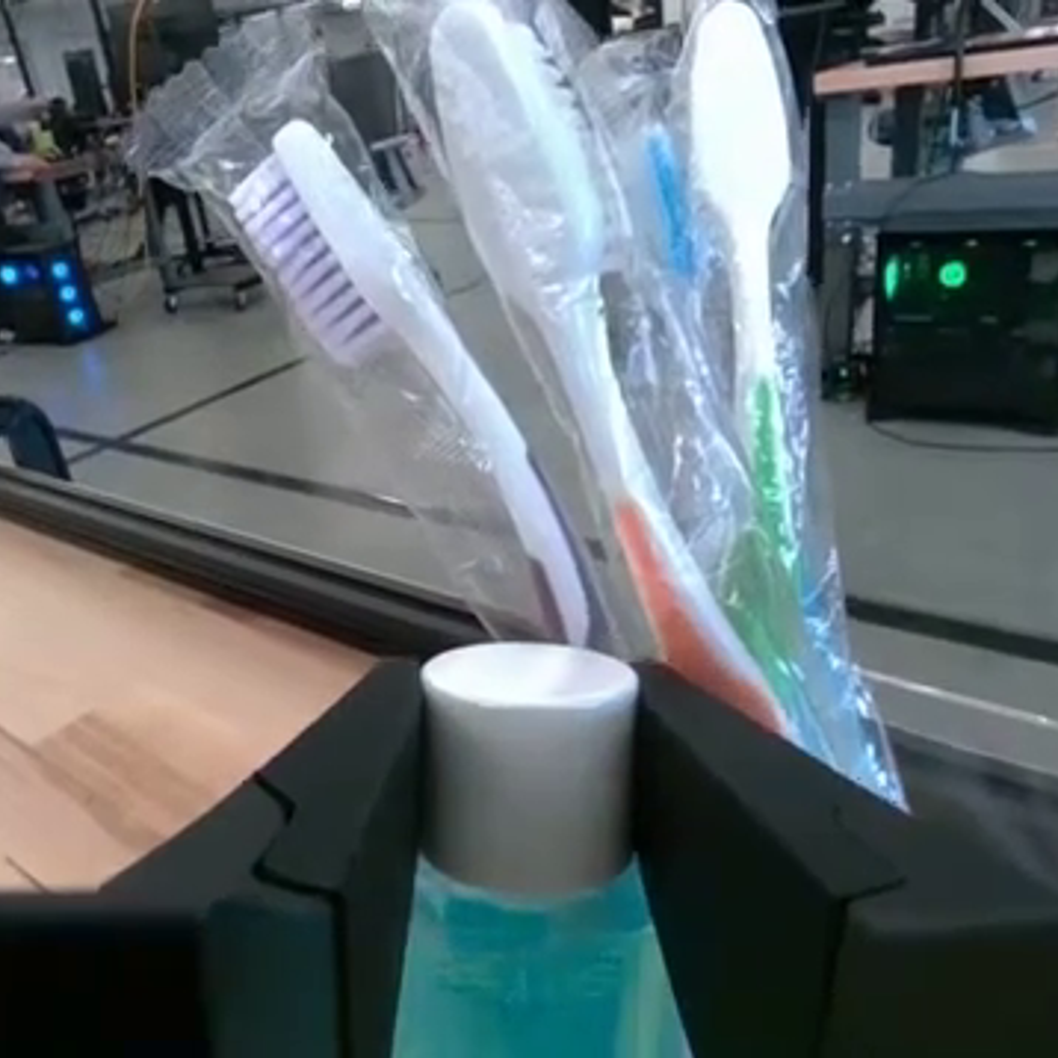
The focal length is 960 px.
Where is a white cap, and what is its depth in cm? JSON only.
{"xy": [527, 698], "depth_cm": 9.1}
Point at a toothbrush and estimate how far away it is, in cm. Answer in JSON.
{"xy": [344, 264], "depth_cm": 12.7}
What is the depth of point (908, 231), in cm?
240.6
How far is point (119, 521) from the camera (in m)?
0.440
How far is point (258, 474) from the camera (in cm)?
280.4
